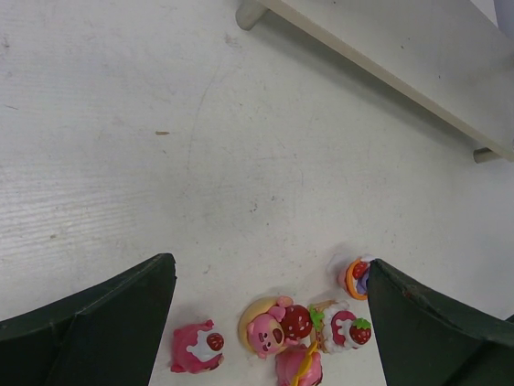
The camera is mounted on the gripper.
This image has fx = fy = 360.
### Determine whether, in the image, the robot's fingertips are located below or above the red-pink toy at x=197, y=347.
above

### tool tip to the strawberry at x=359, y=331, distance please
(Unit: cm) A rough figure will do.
23

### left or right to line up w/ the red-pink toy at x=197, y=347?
left

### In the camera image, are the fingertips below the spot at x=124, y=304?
no

